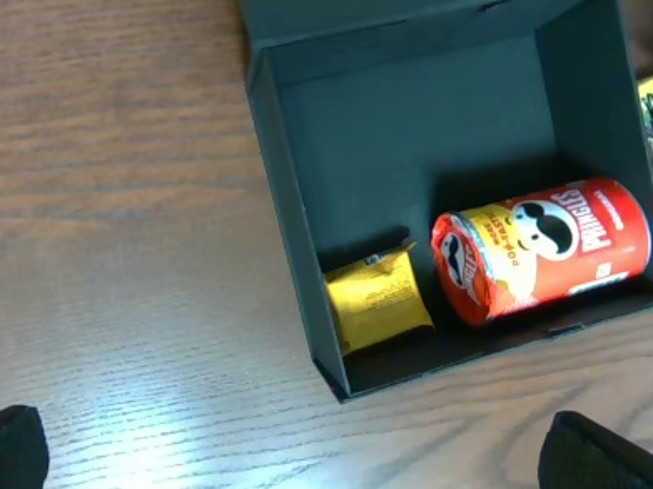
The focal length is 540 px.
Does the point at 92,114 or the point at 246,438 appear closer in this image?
the point at 92,114

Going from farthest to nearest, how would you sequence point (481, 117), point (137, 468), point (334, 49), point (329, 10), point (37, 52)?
point (481, 117)
point (137, 468)
point (37, 52)
point (334, 49)
point (329, 10)

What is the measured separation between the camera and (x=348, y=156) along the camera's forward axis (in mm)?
351

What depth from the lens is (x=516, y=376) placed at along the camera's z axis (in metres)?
0.382

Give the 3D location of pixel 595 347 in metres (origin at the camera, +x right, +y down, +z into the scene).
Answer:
(0.188, 0.073, 0.392)

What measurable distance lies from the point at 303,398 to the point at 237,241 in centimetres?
11.1

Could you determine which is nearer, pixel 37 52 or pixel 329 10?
pixel 329 10

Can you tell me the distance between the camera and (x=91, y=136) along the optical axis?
0.321 meters

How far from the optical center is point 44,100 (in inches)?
12.39

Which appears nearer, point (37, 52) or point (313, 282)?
point (313, 282)

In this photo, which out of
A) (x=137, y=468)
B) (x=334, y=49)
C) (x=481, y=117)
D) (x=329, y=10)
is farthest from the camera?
(x=481, y=117)

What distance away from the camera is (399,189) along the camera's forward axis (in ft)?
1.174

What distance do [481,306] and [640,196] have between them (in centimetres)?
10.9

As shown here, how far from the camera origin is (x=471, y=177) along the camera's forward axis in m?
0.367

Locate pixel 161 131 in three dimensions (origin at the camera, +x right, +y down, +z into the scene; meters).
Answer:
(-0.102, -0.070, 0.329)

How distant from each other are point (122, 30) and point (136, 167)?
0.274 ft

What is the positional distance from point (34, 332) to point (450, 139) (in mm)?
290

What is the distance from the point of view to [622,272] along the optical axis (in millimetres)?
320

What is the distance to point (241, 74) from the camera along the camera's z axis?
13.28 inches

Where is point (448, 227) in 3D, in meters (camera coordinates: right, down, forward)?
(0.074, -0.010, 0.338)

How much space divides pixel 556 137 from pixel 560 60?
5.0cm

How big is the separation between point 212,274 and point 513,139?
0.218 meters

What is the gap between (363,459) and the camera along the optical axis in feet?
1.191
